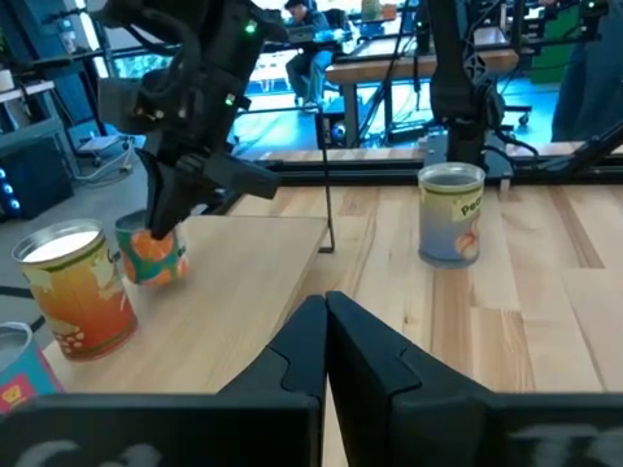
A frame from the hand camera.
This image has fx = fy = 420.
Question: Check whether the width of the small can at (64,258) is under 2.9 centimeters. (yes/no)
Answer: no

Question: Longest visible extent of the small can at (64,258)?
Answer: My estimate is 11.8 centimeters.

Question: Let me know the depth of the small can at (64,258).
Answer: 31.9 centimeters.

